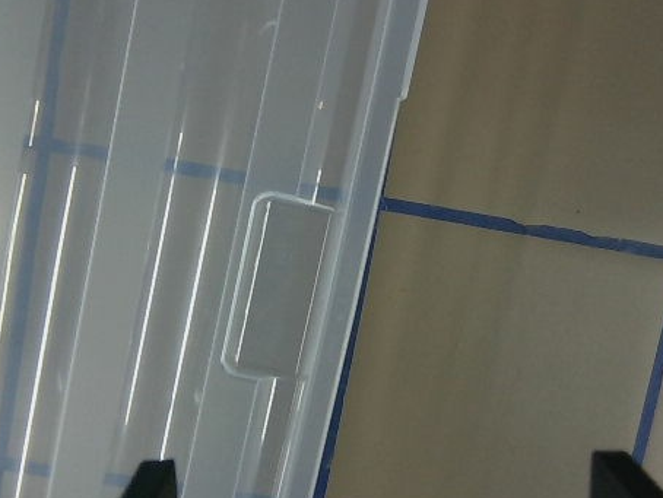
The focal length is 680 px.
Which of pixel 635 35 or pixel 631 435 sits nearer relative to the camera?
pixel 635 35

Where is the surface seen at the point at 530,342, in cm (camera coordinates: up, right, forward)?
(-7.1, 15.1, 51.7)

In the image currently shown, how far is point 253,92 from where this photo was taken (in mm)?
479

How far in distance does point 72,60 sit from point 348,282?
274mm

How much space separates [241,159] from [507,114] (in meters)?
0.195

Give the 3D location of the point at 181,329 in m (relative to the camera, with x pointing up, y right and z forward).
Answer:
(-0.059, -0.110, 0.500)

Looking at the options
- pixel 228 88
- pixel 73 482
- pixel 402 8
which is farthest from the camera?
pixel 73 482

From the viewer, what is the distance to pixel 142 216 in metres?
0.486

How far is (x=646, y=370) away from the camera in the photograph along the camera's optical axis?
1.723 ft

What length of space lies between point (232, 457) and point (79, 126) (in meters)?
0.267

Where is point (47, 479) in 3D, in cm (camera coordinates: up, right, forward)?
(-17.1, -21.0, 50.8)

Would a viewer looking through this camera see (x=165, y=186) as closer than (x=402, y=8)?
No

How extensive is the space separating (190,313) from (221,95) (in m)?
0.159

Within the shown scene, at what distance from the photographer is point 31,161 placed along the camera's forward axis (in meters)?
0.475

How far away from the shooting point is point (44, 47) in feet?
1.524

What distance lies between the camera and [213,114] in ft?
1.572

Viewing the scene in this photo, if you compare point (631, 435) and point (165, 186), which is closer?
point (165, 186)

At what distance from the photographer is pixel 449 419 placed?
52.2 cm

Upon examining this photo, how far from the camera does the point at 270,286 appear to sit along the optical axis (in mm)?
499

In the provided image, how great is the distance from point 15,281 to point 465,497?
373 mm

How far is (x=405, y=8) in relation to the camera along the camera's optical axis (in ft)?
0.956

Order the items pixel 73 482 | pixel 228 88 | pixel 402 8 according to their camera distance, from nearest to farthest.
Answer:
pixel 402 8
pixel 228 88
pixel 73 482

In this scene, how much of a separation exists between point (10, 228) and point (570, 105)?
412mm
